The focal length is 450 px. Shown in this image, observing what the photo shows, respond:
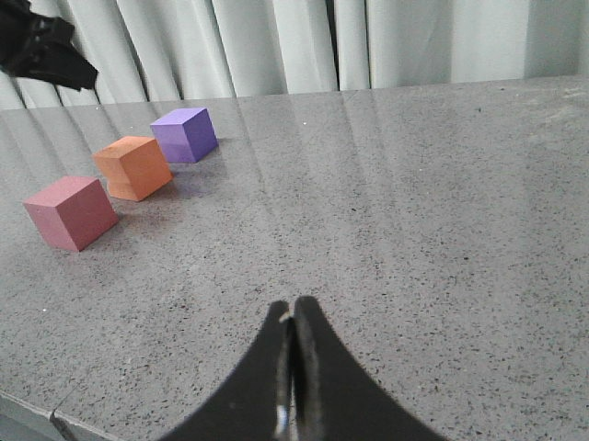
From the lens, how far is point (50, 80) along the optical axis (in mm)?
472

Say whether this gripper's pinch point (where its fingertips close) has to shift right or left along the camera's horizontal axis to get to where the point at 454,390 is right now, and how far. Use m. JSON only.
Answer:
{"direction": "right", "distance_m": 0.092}

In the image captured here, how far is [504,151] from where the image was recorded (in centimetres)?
48.5

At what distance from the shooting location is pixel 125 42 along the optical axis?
94.5 centimetres

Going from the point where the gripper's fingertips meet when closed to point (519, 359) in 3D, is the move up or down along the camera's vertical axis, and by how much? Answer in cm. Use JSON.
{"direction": "down", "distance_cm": 5.8}

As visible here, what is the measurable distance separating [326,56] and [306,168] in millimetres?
290

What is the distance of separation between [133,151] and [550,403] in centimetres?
48.5

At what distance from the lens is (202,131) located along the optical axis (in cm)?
64.6

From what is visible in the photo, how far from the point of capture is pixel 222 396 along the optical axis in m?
0.072

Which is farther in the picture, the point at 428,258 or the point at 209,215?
the point at 209,215

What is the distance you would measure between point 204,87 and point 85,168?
308mm

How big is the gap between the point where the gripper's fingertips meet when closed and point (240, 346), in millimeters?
228

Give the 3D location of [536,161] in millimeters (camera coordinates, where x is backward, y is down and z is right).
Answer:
(-455, -48, 243)

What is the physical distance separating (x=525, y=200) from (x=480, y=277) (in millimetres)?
110

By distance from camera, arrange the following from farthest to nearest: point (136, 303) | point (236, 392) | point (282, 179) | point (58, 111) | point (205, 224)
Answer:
point (58, 111) > point (282, 179) > point (205, 224) > point (136, 303) > point (236, 392)

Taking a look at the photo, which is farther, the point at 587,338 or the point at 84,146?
the point at 84,146

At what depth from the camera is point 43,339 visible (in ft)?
1.268

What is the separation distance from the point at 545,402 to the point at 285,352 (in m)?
0.226

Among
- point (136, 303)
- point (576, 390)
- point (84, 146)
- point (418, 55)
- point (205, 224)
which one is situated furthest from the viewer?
point (84, 146)

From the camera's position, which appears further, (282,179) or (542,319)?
(282,179)

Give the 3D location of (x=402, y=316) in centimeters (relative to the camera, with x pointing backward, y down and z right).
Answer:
(-32.1, 7.5, 7.8)

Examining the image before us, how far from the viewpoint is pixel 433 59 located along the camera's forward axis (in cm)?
70.8

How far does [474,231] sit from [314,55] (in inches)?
18.74

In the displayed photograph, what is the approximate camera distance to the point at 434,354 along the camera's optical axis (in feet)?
0.949

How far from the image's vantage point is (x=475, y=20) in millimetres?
647

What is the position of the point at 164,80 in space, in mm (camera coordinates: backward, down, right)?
(-941, -268, -263)

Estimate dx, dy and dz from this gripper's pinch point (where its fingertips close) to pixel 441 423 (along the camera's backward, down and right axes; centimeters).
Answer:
(-13.4, 8.5, 7.9)
